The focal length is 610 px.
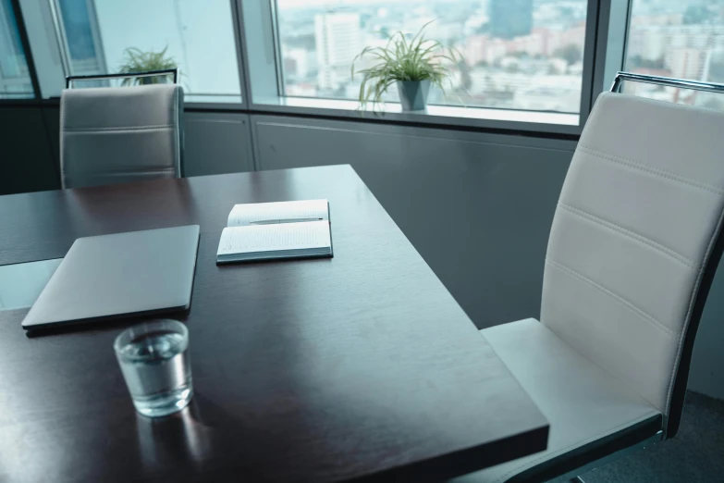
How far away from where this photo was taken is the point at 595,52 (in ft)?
5.79

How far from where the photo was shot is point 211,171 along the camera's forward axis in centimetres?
274

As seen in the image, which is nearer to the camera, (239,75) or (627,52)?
(627,52)

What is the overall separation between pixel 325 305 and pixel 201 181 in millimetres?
845

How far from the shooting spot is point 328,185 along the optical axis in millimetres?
1533

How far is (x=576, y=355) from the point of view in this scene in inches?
47.1

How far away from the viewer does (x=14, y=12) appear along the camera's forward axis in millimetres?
2949

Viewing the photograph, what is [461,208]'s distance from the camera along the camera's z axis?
213 cm

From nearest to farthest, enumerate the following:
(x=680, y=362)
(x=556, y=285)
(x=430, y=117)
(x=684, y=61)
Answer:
(x=680, y=362) → (x=556, y=285) → (x=684, y=61) → (x=430, y=117)

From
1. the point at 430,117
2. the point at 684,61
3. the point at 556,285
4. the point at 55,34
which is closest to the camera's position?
the point at 556,285

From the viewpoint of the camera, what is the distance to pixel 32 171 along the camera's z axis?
3.16 metres

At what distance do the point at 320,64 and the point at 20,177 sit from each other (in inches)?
70.1

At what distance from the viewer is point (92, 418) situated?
2.25 ft

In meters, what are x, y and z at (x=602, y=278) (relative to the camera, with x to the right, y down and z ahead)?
(0.45, 0.07, 1.14)

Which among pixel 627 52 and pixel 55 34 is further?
pixel 55 34

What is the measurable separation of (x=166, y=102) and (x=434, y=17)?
101 centimetres

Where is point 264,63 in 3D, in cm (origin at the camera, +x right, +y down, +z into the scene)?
(-42, -77, 263)

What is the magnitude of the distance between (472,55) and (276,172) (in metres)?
0.92

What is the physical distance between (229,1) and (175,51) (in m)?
0.50

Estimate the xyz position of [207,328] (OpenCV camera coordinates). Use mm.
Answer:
(-220, 123, 867)

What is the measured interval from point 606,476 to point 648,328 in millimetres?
717

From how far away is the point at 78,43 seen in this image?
306 cm

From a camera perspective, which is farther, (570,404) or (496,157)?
(496,157)
